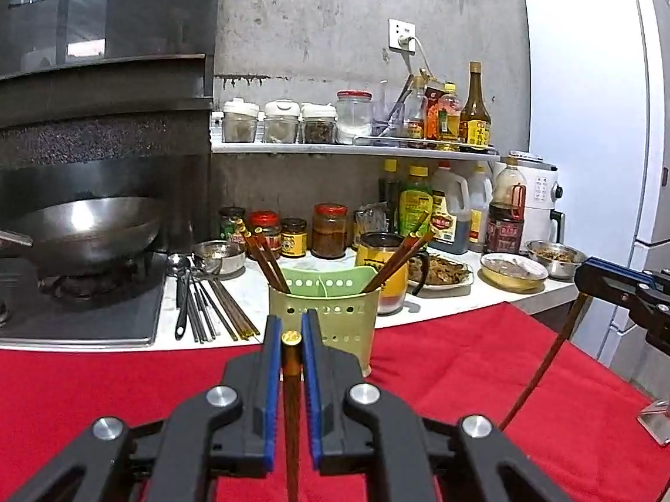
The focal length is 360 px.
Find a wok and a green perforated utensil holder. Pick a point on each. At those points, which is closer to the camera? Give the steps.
Wok: at (117, 237), depth: about 55.0 cm
Green perforated utensil holder: at (345, 314), depth: about 42.4 cm
Compare the depths: 42.4 < 55.0
Closer: green perforated utensil holder
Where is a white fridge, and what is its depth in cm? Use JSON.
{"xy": [579, 118], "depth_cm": 81.2}
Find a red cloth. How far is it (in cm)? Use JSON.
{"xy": [12, 409], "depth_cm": 31.9}
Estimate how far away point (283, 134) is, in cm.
79.4
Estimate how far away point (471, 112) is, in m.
0.870
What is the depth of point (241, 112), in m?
0.740
